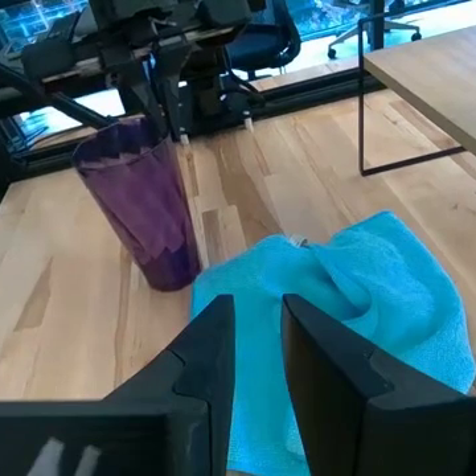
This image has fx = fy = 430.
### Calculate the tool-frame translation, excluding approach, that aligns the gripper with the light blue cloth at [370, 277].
In the gripper's own frame, pointing the fingers straight at the light blue cloth at [370, 277] calls for a shift of 10.6 cm to the right and 9.1 cm down.

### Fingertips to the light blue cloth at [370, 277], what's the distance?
Around 25.2 cm to the light blue cloth at [370, 277].

